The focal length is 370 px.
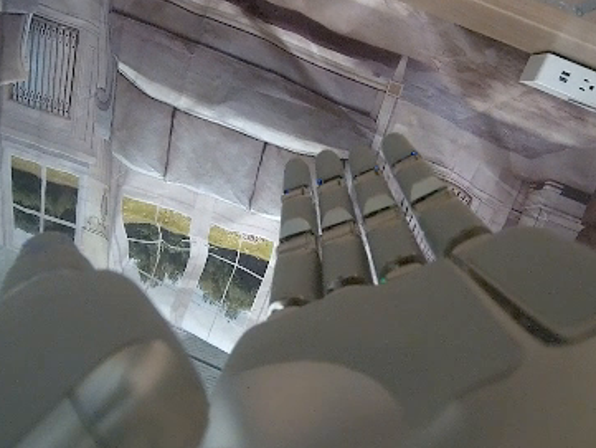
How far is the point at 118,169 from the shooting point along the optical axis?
0.794m

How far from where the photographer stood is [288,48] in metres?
0.690

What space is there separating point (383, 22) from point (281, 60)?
0.657 ft

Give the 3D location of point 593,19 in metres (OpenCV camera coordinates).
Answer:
(0.321, -0.204, 0.376)

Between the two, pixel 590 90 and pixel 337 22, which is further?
pixel 337 22

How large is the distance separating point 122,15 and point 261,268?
557 mm

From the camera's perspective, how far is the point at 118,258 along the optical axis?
2.977 ft

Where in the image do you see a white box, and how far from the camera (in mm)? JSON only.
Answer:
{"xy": [570, 83], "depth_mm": 558}

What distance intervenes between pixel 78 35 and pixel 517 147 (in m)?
0.919

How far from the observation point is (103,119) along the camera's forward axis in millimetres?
843

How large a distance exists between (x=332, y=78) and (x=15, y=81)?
2.321 ft

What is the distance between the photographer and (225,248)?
35.66 inches

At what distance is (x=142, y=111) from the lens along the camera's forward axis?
2.405 ft

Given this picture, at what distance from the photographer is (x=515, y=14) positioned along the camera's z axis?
455 millimetres

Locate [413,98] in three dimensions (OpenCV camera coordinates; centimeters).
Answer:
(22.1, -22.0, 68.2)

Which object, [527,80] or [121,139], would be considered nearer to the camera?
[527,80]

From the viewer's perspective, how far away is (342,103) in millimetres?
715
